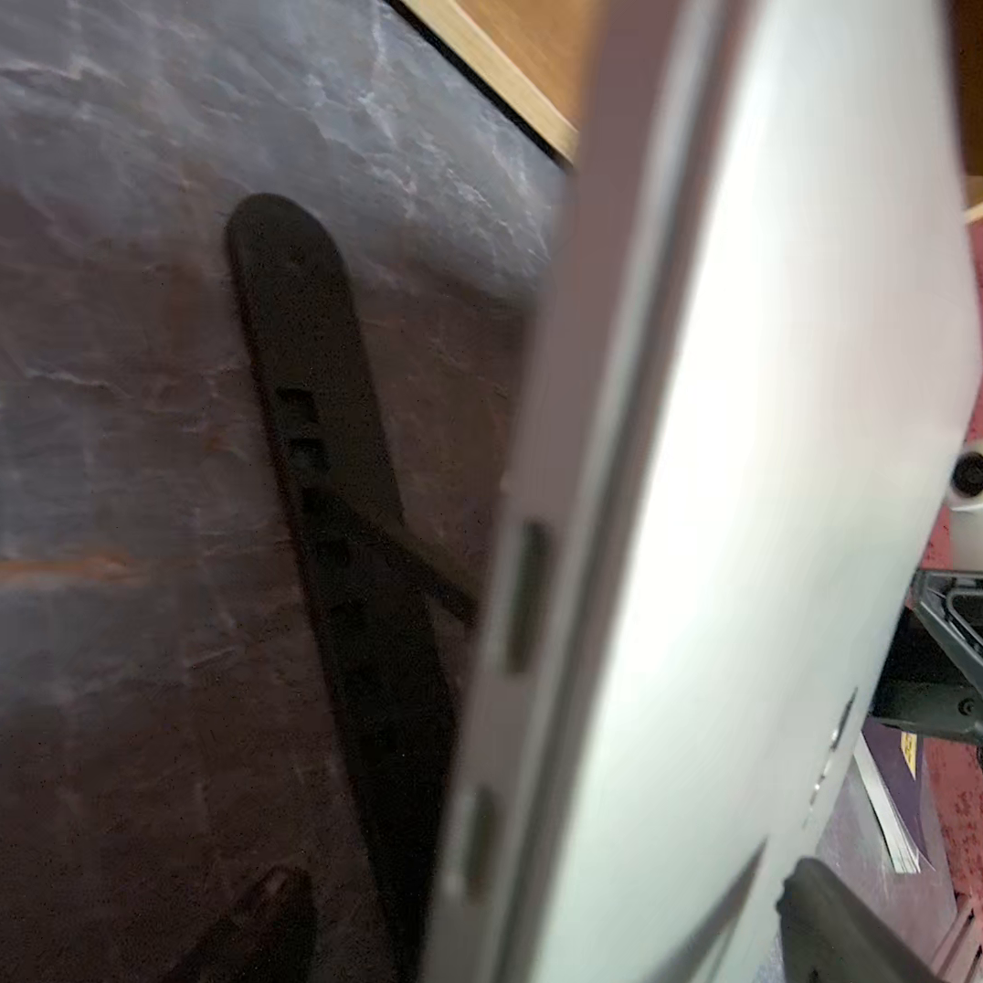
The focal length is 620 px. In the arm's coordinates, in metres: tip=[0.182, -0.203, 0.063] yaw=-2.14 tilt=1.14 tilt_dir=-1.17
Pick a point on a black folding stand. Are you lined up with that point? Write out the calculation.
Black folding stand: at (319, 397)
Going straight down, the gripper lands at: (336, 869)
Gap right in the picture ≈ -0.022 m
Gap up in the picture ≈ 0.094 m
Picture right, in the arm's axes = (cos(yaw), sin(yaw)) = (cos(-2.14), sin(-2.14)) = (-0.539, -0.842)
Picture up, in the arm's axes = (-sin(yaw), cos(yaw)) = (0.842, -0.539)
Move = gap right × picture right + gap up × picture up = -0.022 × (-0.539, -0.842) + 0.094 × (0.842, -0.539) = (0.091, -0.032) m
New position = tip + move = (0.182, -0.203) + (0.091, -0.032) = (0.273, -0.235) m
Length of the move = √(0.091² + (-0.032)²) = 0.096 m
Lined up (within 0.02 m)? 0.096 ≥ 0.02, so no
